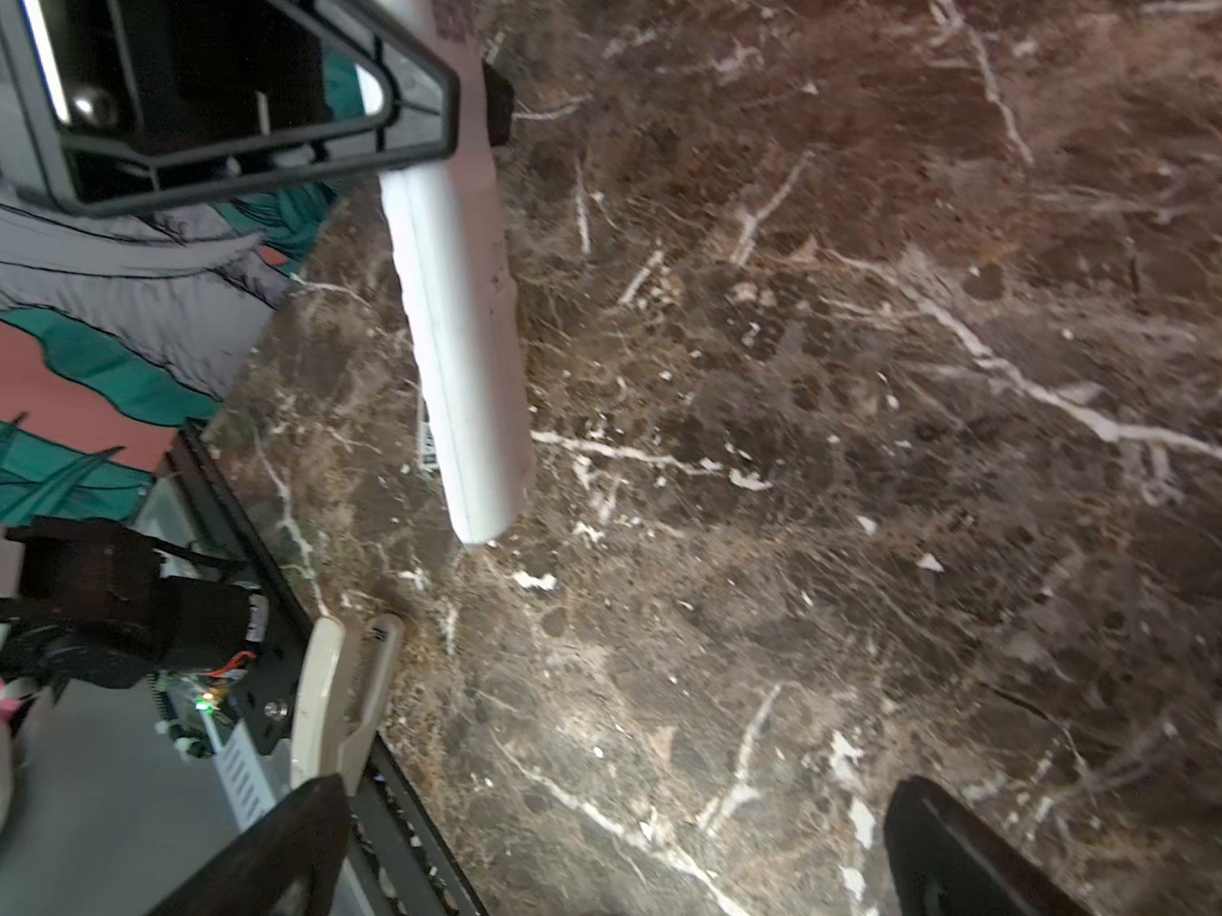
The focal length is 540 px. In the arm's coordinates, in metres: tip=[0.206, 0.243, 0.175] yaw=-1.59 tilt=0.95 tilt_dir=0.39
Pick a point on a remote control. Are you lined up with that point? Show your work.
Remote control: pixel (465, 334)
Spot straight below the gripper: (796, 758)
Gap right in the image ≈ -0.039 m
Gap up in the image ≈ 0.104 m
Image right, in the arm's axes = (cos(yaw), sin(yaw)) = (cos(-1.59), sin(-1.59)) = (-0.019, -1.000)
Image up, in the arm's axes = (-sin(yaw), cos(yaw)) = (1.000, -0.019)
Move = gap right × image right + gap up × image up = -0.039 × (-0.019, -1.000) + 0.104 × (1.000, -0.019) = (0.105, 0.037) m
New position = tip + move = (0.206, 0.243) + (0.105, 0.037) = (0.311, 0.280) m
Distance to move = √(0.105² + 0.037²) = 0.111 m
Lined up (within 0.02 m)? 0.111 ≥ 0.02, so no
